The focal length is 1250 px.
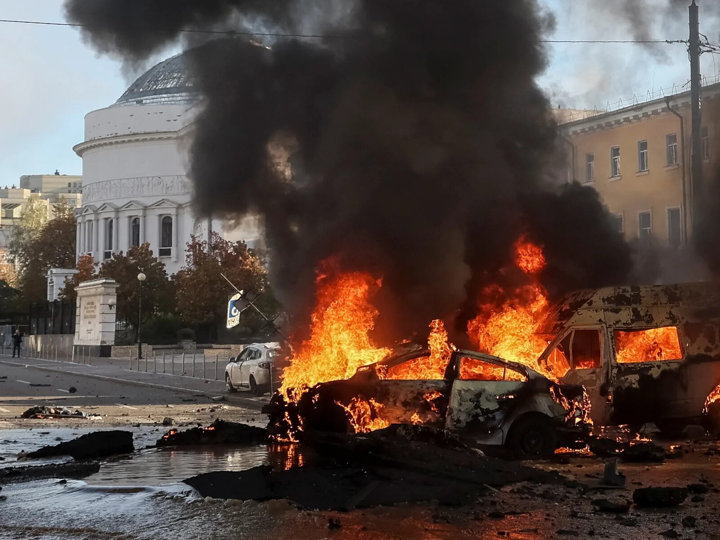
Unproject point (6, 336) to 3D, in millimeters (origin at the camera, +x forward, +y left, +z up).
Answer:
(80648, 22119, -4126)

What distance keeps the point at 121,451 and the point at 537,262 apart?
7034 millimetres

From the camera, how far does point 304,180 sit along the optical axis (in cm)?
1848

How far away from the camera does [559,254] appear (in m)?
19.4

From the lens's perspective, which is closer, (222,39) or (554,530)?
(554,530)

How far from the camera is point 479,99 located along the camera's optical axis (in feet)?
61.0

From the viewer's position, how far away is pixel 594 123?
4581 centimetres

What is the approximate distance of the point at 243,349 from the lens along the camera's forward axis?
33.2 metres

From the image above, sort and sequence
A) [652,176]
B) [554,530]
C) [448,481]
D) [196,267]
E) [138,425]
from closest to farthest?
1. [554,530]
2. [448,481]
3. [138,425]
4. [652,176]
5. [196,267]

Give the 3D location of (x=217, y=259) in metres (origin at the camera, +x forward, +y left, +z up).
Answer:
(64.00, 7.16, 0.57)

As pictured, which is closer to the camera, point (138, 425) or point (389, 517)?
point (389, 517)

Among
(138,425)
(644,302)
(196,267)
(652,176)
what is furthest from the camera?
(196,267)

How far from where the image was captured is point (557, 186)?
66.0 ft

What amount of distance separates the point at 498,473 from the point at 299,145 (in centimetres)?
781

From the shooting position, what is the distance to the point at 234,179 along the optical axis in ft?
61.7

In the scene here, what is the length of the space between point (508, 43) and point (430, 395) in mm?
7144

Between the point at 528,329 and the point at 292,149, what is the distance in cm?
440

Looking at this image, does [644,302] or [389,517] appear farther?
[644,302]

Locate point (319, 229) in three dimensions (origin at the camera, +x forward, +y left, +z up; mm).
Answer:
(17714, 572, 578)

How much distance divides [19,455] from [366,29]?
7.63 meters

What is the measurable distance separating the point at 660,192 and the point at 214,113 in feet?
103

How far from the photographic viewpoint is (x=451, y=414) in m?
13.8

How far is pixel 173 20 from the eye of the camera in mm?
18871
